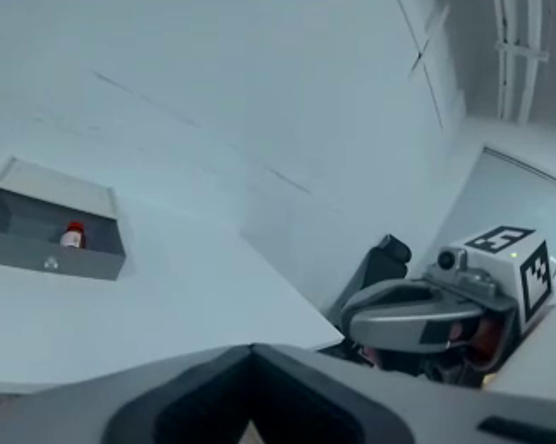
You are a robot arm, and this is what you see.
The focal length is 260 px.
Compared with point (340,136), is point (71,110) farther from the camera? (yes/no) No.
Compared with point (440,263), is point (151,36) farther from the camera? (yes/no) Yes.
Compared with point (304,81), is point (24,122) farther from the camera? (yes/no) No.
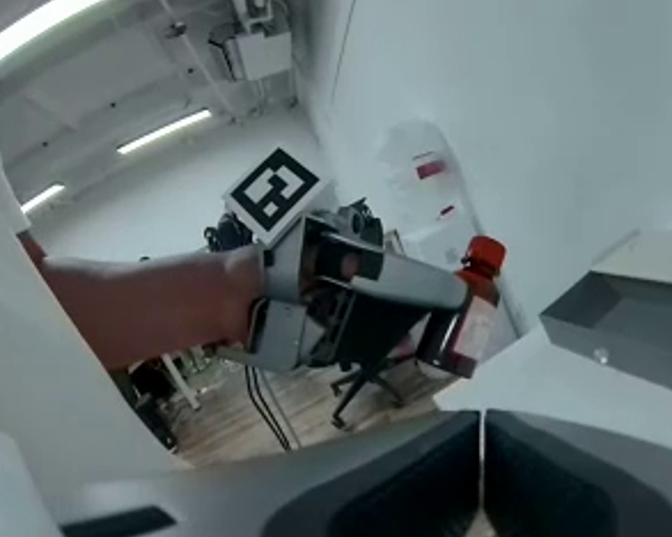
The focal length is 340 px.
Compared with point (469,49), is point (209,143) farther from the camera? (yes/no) Yes.
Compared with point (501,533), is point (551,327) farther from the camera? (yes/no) Yes.
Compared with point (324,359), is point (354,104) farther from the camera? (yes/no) Yes.
